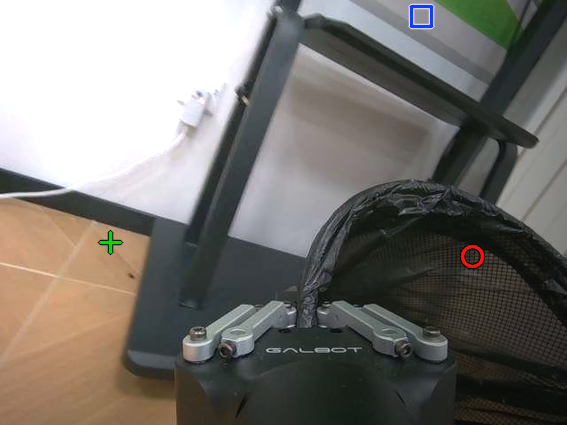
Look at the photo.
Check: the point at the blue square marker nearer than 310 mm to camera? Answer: no
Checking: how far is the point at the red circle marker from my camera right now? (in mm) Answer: roughly 273 mm
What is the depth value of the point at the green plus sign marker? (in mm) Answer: roughly 803 mm
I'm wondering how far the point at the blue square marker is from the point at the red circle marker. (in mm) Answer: roughly 720 mm
